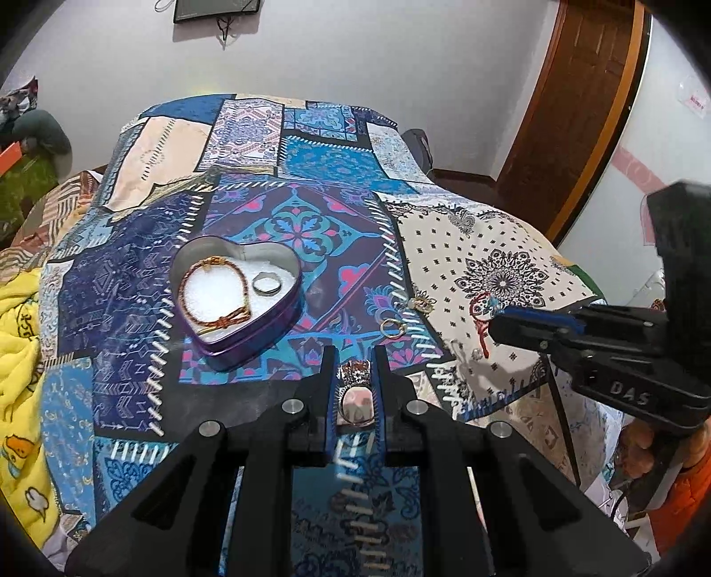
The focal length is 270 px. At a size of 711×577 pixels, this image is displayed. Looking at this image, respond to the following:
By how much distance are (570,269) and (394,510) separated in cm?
34.3

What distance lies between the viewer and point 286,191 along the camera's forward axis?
28.6 centimetres

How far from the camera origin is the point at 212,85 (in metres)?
0.916

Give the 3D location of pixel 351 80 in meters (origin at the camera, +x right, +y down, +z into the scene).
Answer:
(-0.029, -1.098, 1.152)

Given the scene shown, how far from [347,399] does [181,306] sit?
0.425ft

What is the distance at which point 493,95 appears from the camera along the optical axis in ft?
4.579

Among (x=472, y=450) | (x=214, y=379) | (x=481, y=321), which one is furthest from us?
(x=481, y=321)

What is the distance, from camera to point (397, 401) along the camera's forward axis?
8.2 centimetres

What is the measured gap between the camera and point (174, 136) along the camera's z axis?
1.406 ft

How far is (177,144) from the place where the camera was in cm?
43.0

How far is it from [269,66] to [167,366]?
1.419 meters

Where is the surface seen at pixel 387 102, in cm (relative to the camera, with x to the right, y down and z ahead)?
(17.6, -106.1, 131.1)

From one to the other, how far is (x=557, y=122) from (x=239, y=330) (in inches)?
85.97

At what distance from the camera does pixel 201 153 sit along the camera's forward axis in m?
0.456

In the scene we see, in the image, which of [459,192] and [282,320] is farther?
[459,192]

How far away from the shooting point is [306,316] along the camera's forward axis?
20.6 centimetres

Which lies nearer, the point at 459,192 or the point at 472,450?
the point at 472,450

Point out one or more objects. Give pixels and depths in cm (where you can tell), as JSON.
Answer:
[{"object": "wooden door", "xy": [573, 102]}, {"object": "patchwork bedcover", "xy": [311, 213], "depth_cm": 26.5}, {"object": "gold ring", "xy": [392, 327]}, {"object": "purple heart-shaped tin", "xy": [240, 293], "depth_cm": 17.7}, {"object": "silver ring", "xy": [267, 284]}, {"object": "braided brown bracelet", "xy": [213, 293]}]
